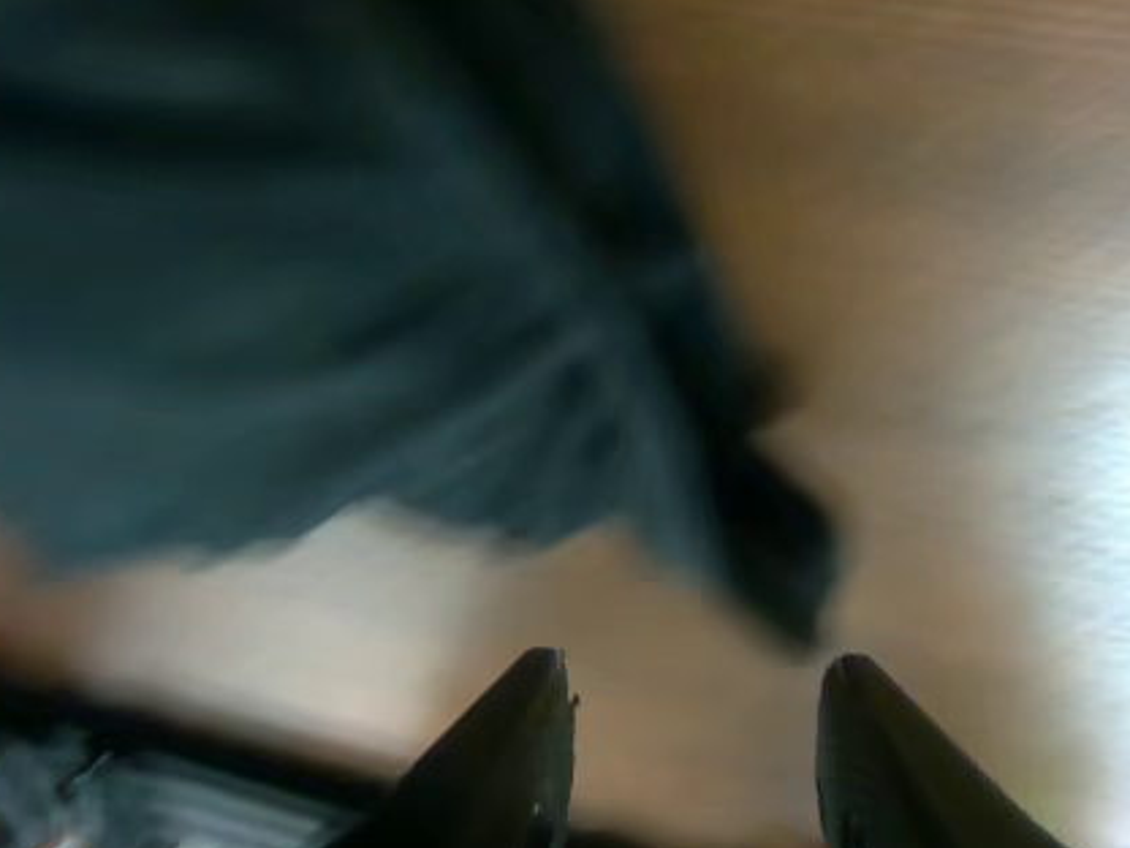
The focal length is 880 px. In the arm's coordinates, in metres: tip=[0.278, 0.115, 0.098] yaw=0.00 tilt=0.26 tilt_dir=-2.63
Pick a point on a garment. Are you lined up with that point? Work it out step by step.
Garment: at (270, 270)
Going straight down, the gripper lands at: (815, 271)
Offset right in the picture ~ -0.135 m
Offset up in the picture ~ -0.015 m
Picture right, in the arm's axes = (cos(yaw), sin(yaw)) = (cos(0.00), sin(0.00)) = (1.000, 0.000)
Picture up, in the arm's axes = (-sin(yaw), cos(yaw)) = (0.000, 1.000)
Move = offset right * picture right + offset up * picture up = -0.135 * (1.000, 0.000) + (-0.015) * (0.000, 1.000) = (-0.135, -0.015) m
New position = tip + move = (0.278, 0.115) + (-0.135, -0.015) = (0.143, 0.100) m
Distance to move = sqrt((-0.135)**2 + (-0.015)**2) = 0.136 m
Lined up (within 0.02 m)? 0.136 >= 0.02, so no
